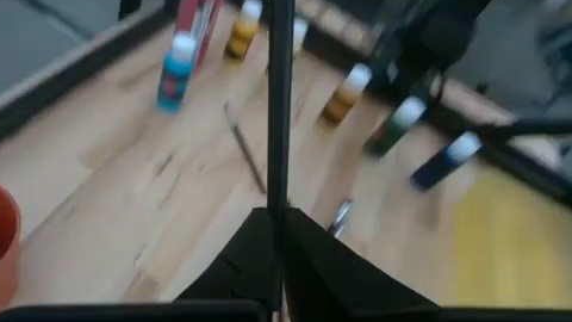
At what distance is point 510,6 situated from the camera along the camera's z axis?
3830 millimetres

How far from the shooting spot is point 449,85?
80.1 centimetres

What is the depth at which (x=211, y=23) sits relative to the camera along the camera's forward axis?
0.49 m

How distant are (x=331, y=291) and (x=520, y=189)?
2.008 feet

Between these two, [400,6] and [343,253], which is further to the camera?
[400,6]

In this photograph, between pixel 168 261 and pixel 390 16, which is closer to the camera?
pixel 168 261

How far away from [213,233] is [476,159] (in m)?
0.50

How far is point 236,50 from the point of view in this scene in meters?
0.56

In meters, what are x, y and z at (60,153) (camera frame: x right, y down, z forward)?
(-0.240, -0.008, 0.388)

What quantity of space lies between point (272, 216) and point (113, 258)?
306 mm

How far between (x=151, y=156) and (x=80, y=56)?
16.2 cm

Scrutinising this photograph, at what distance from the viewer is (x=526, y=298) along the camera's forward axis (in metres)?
0.54

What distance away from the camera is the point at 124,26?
0.52m

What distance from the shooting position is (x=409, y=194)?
56.9 centimetres

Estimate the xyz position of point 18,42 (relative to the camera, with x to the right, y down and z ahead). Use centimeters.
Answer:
(-109.4, -48.6, 146.5)

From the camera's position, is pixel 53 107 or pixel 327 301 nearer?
pixel 327 301

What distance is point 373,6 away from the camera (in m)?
2.38
